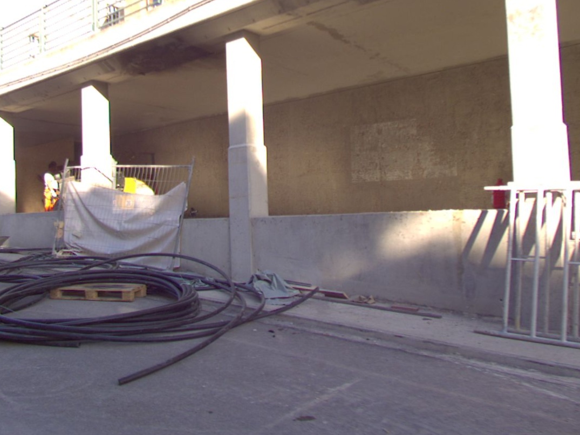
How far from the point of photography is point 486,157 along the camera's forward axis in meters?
10.6

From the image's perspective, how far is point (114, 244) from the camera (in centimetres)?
993

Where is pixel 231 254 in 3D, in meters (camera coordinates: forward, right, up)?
(8.17, -0.89, -0.54)

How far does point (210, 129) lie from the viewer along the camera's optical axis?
15119 mm

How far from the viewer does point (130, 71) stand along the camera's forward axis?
985 cm

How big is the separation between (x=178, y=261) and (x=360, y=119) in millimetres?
5571

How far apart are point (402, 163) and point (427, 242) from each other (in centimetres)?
559

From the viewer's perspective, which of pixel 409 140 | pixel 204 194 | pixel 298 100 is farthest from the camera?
pixel 204 194

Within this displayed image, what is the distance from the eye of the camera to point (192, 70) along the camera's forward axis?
10.5 meters

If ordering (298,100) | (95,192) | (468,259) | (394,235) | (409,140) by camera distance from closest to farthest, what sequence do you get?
(468,259), (394,235), (95,192), (409,140), (298,100)

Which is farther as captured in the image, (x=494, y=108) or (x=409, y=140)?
(x=409, y=140)

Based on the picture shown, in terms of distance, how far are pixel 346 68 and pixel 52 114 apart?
26.9 ft

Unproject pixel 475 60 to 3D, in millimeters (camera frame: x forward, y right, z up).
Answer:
(10592, 3623, 3008)

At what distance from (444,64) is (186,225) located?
20.0 feet

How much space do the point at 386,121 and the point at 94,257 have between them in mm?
6731

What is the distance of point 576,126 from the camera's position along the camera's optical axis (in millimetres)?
9637

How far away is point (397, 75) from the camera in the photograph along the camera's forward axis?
1151 cm

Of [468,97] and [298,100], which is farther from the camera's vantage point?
[298,100]

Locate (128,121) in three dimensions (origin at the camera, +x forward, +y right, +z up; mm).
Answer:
(15393, -4727, 2724)

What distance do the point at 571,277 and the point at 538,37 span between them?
2.35 meters

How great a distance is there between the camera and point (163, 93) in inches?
480

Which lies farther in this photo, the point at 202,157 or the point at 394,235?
the point at 202,157

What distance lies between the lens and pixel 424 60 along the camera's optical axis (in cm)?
1050
